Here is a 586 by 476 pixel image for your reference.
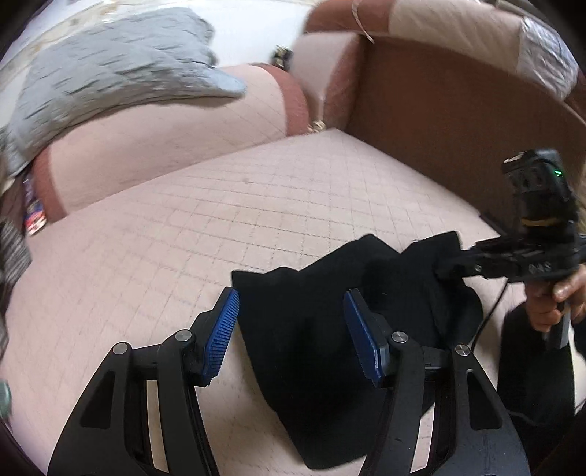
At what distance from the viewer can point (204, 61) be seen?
0.352 m

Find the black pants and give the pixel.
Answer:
(403, 289)

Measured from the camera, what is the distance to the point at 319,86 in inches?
22.26

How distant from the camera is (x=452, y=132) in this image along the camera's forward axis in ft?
1.353

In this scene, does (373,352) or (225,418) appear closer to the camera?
(373,352)

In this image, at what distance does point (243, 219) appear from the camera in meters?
0.326

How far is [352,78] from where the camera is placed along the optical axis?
568mm

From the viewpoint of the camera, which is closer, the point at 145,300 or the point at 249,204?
the point at 145,300

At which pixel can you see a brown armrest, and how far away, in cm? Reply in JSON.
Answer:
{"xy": [440, 110], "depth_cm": 41.6}

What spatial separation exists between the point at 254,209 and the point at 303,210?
7.6 cm

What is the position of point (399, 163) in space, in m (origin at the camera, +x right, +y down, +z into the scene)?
(0.291, -0.203, 0.524)

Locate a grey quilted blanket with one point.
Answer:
(110, 73)

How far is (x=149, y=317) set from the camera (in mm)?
207

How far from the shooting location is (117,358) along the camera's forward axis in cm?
5.5

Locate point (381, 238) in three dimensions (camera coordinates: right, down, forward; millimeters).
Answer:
(134, -2, 309)

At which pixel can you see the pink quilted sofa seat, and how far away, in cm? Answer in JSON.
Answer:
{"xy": [183, 238], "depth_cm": 29.3}

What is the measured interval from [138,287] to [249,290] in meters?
0.151

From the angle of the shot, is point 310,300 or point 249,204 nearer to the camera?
point 310,300

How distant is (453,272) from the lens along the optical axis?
0.560 ft

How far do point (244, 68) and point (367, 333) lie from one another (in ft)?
2.277

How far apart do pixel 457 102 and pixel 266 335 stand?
2.093 feet
